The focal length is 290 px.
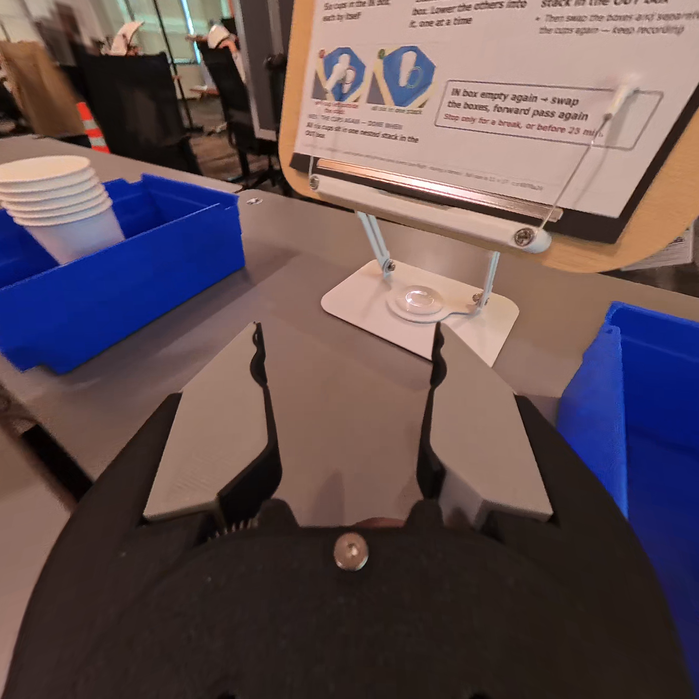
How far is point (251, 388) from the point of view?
0.091 m

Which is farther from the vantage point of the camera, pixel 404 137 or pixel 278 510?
pixel 404 137

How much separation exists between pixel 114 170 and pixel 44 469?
0.937 meters

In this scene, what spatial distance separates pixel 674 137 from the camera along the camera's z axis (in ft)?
0.536

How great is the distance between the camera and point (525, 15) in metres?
0.183

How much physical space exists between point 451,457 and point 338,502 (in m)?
0.176

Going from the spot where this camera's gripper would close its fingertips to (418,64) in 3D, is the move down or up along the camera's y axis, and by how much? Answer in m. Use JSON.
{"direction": "up", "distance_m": 0.200}

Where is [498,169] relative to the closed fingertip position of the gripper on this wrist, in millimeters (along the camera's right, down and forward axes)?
(107, -114, 57)

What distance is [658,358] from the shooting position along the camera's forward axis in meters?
0.229

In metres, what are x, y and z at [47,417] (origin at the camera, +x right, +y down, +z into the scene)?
(-0.277, 0.063, 0.270)

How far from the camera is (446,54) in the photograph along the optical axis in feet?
0.689

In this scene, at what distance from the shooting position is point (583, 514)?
0.059 meters

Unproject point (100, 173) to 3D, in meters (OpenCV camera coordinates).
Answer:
(-0.679, -0.479, 0.799)

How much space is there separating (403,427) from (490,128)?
0.782 feet

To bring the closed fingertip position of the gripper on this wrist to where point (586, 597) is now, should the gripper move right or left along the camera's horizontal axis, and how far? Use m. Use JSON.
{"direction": "right", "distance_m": 0.039}

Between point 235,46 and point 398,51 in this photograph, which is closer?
point 398,51

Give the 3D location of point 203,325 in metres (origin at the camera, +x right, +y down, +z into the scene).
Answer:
(-0.181, -0.030, 0.363)

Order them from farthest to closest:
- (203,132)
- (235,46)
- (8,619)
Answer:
(203,132) > (235,46) > (8,619)

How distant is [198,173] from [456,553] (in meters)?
2.179

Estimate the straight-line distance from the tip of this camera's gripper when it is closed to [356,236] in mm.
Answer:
434

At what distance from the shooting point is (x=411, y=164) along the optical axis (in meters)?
0.241

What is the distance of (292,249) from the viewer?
50.3 centimetres

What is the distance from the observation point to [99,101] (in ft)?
5.156

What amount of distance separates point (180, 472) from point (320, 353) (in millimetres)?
264

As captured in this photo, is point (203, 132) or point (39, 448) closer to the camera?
point (39, 448)

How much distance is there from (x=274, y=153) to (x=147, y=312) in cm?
288.8

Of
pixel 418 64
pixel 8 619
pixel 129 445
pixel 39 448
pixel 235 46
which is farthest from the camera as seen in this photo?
pixel 235 46
